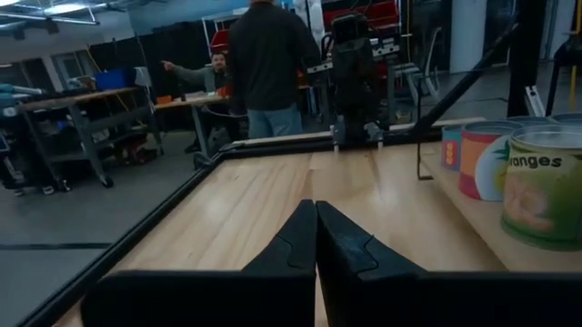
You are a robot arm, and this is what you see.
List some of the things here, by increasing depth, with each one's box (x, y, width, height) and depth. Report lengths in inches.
green tin can: [502, 124, 80, 127]; 10.1 in
wooden shelf board: [421, 154, 161, 118]; 13.1 in
blue tin can: [441, 124, 22, 47]; 17.4 in
wooden shelf board: [16, 87, 121, 24]; 133.9 in
gray metal workbench: [16, 88, 148, 102]; 137.4 in
blue storage bin: [95, 69, 34, 22]; 147.6 in

